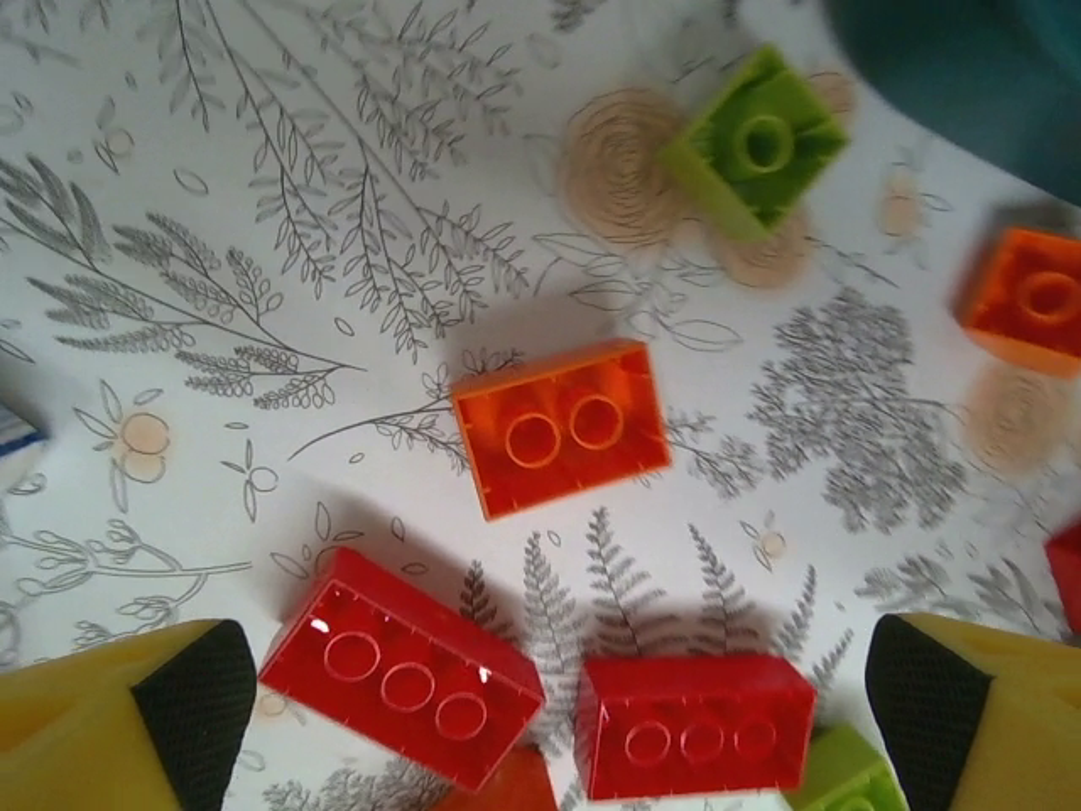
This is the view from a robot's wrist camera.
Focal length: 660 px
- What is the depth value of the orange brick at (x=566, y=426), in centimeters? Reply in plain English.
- Along the camera's viewing axis, the orange brick at (x=566, y=426) is 16.0 centimeters out.
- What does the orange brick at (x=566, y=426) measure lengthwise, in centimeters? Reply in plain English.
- The length of the orange brick at (x=566, y=426) is about 4.7 centimeters.
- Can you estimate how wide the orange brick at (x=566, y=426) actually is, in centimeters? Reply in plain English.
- Edge to edge, the orange brick at (x=566, y=426) spans 3.2 centimeters.
